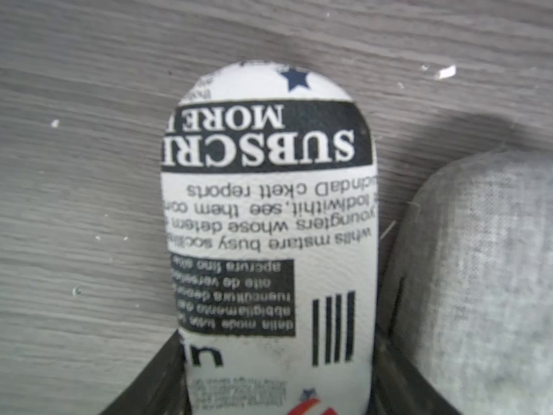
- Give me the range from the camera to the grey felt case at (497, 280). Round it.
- 3 in.
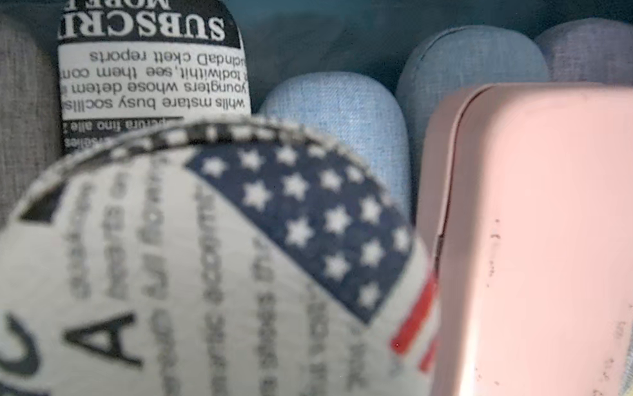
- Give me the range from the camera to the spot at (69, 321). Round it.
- 2 in.
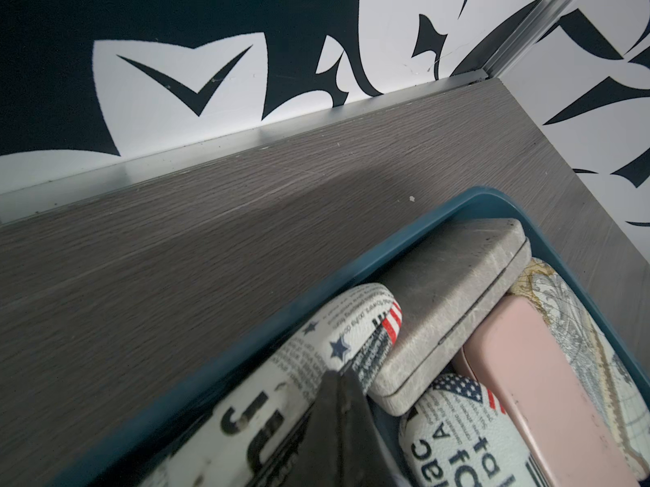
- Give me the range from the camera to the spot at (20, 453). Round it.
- 5 in.
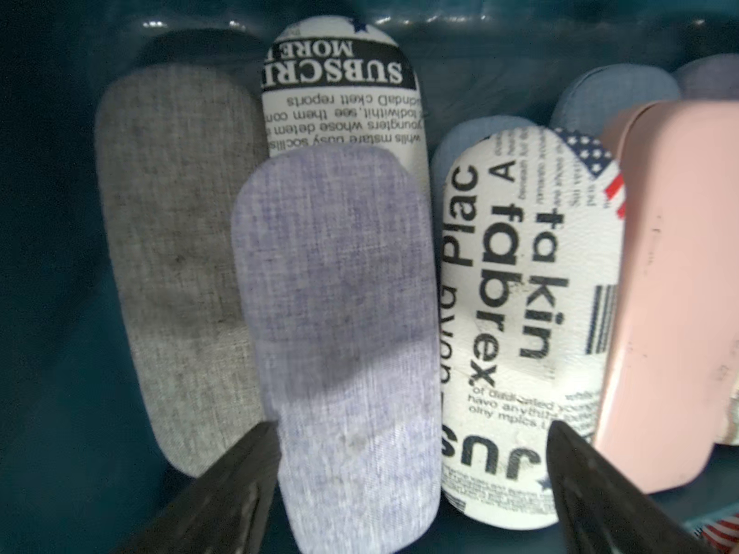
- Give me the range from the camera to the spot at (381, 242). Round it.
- 4 in.
